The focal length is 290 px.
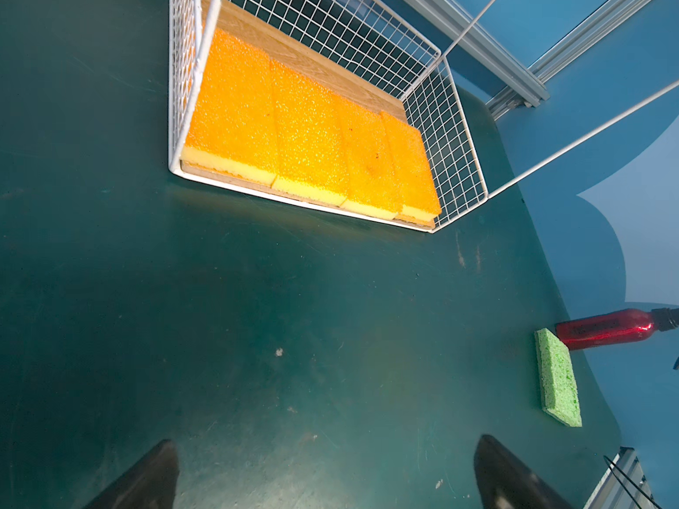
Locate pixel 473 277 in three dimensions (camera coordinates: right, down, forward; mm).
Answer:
(184, 32, 415)

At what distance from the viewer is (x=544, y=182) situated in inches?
26.84

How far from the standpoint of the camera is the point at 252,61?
257 millimetres

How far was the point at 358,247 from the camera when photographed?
301 mm

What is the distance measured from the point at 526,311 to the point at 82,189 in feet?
1.832

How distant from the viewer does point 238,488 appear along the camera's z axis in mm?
164

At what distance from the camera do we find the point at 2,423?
0.398 feet

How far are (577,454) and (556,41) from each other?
70.0 centimetres

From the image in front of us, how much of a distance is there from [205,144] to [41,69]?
10.8 cm

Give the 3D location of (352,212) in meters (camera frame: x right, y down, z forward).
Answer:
(0.012, -0.037, 0.304)

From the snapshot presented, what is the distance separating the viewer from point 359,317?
0.267m

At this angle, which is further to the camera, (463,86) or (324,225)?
(463,86)

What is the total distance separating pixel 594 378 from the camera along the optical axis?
577 mm

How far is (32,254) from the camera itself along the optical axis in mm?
151

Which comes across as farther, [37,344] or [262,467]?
[262,467]

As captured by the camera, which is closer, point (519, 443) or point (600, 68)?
point (519, 443)

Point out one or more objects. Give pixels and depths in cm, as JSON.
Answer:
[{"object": "red spray bottle", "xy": [609, 326], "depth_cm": 48.1}]

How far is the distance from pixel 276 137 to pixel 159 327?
157 mm
